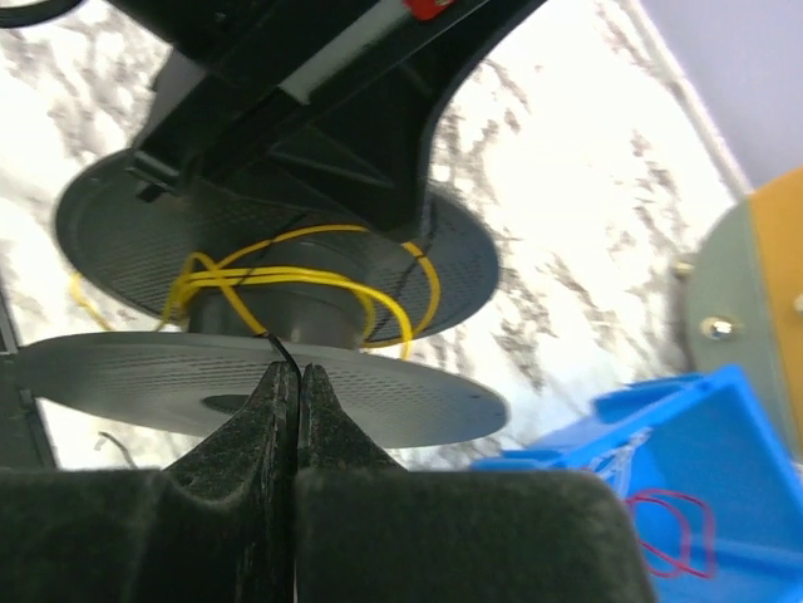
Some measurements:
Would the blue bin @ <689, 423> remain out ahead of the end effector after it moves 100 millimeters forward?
Yes.
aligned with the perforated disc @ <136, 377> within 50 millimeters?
No.
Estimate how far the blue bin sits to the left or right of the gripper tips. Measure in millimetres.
Right by 299 millimeters.
